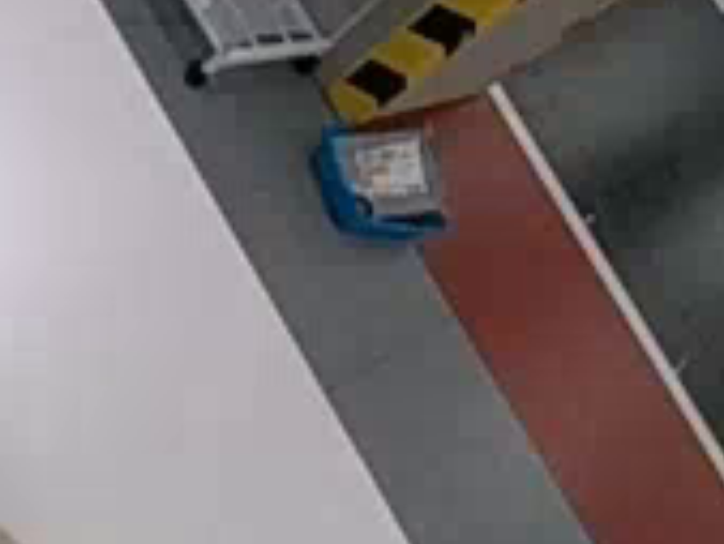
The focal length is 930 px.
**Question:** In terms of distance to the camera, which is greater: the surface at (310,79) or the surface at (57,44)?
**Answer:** the surface at (310,79)

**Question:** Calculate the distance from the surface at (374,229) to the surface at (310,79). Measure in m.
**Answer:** 0.42 meters

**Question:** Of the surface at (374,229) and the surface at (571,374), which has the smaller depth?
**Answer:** the surface at (374,229)

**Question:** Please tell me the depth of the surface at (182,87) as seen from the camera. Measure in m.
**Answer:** 1.79 meters

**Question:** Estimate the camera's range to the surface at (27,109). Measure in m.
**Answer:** 0.35 meters

